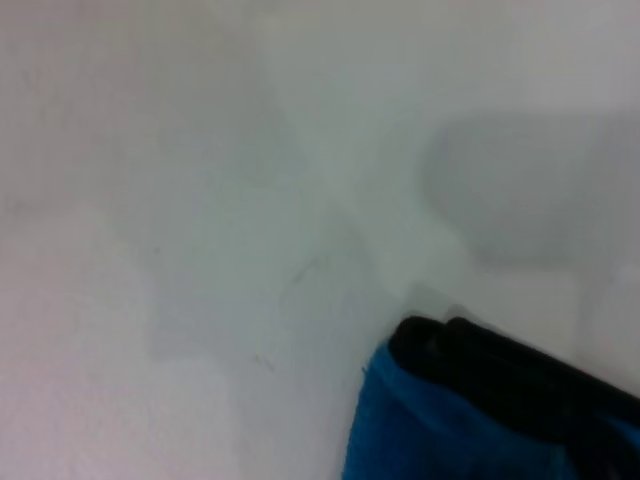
**Question:** What depth would a depth sensor at the camera report for the spot at <288, 175>?
A) 28.3 centimetres
B) 66.2 centimetres
C) 43.3 centimetres
D) 18.5 centimetres
**Answer:** D

**Question:** Please tell me the depth of the spot at <476, 419> as seen from the camera.
A) 65.2 centimetres
B) 17.4 centimetres
C) 126.2 centimetres
D) 33.7 centimetres
**Answer:** B

**Question:** 8 centimetres — is the spot at <194, 274> closer than that to the camera?
A) No
B) Yes
**Answer:** A

**Question:** what's the real distance the spot at <612, 198> to the spot at <194, 274>
A) 13.3 centimetres
B) 28.8 centimetres
**Answer:** A

**Question:** Depth of the spot at <250, 296> from the viewer?
A) 36.7 centimetres
B) 75.0 centimetres
C) 18.0 centimetres
**Answer:** C

**Question:** Camera-to-spot at <612, 198> range?
A) 19.4 centimetres
B) 12.1 centimetres
**Answer:** A

**Question:** What's the straight distance from the spot at <61, 211> over to the spot at <122, 18>?
A) 2.2 centimetres
B) 6.1 centimetres
C) 3.7 centimetres
D) 1.3 centimetres
**Answer:** B

**Question:** Is the camera more than 40 centimetres away from the spot at <61, 211>?
A) No
B) Yes
**Answer:** A

